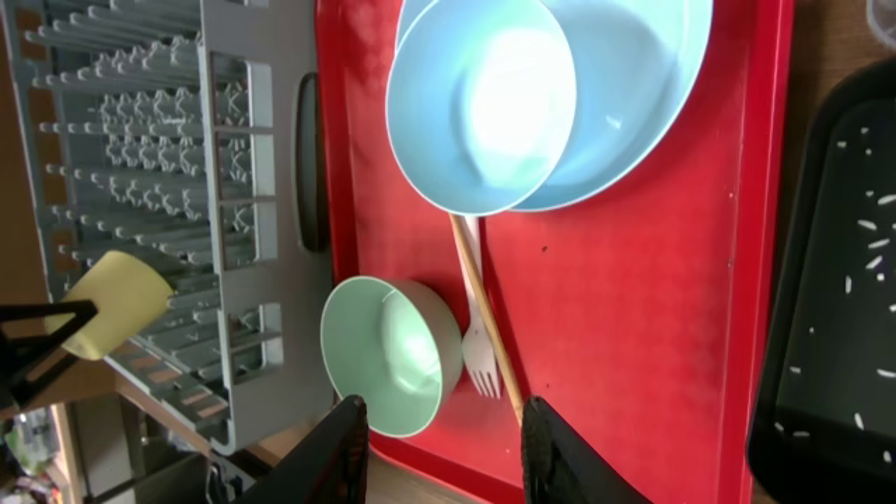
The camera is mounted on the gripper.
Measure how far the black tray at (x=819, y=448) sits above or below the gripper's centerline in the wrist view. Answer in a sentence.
To line the gripper up with the black tray at (x=819, y=448) in its own frame, it must move 106 mm down.
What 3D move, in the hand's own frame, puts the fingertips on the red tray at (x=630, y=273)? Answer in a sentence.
The TCP reaches the red tray at (x=630, y=273) after a tool-frame translation of 105 mm right, 47 mm down and 157 mm forward.
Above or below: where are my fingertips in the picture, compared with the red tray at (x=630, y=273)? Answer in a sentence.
The fingertips appear below the red tray at (x=630, y=273) in the picture.
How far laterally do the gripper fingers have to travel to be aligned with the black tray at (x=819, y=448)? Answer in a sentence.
For the fingers to line up with the black tray at (x=819, y=448), the hand should shift 181 mm right.
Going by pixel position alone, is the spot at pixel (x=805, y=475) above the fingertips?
No.
